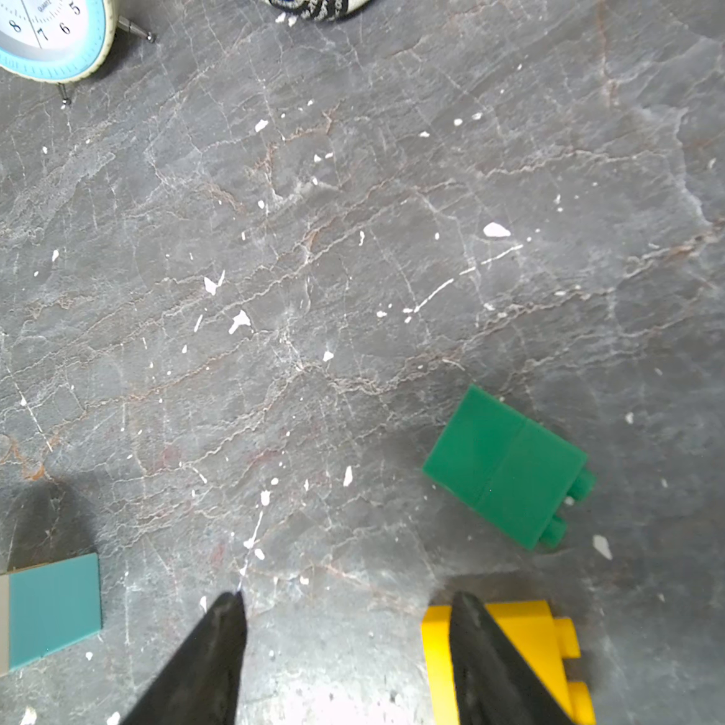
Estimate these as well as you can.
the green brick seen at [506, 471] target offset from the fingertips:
4.6 cm to the right / 0.6 cm up / 3.9 cm forward.
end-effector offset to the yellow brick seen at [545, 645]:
5.4 cm to the right / 2.8 cm down / 1.1 cm forward.
